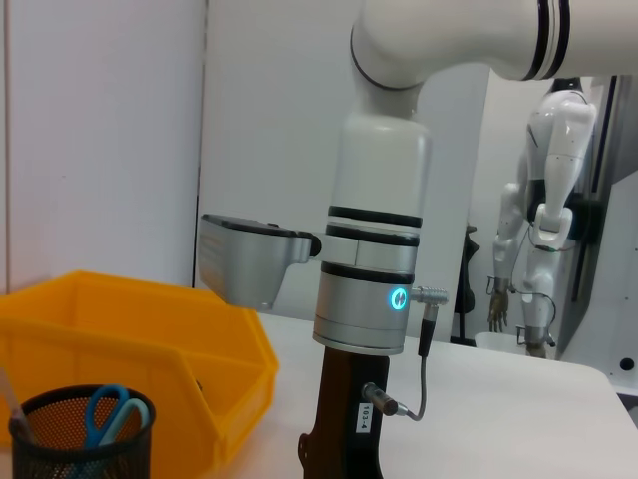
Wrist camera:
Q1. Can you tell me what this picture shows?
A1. A white and silver robot arm with black bands hangs over a white table beside an orange-yellow bin and a black mesh cup, with more robot arms in the background.

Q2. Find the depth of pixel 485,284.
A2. Approx. 265.7 cm

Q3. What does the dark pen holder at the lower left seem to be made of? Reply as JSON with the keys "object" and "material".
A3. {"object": "pen holder", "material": "metal mesh"}

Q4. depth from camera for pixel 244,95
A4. Approx. 86.8 cm

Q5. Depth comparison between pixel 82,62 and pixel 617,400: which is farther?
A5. Pixel 617,400

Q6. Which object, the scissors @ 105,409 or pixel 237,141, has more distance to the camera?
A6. Pixel 237,141

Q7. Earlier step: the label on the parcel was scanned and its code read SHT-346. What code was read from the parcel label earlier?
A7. The parcel label's code was SHT-346.

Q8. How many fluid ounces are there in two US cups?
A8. Two US cups hold 16 US fluid ounces.

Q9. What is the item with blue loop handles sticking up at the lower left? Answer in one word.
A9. Scissors

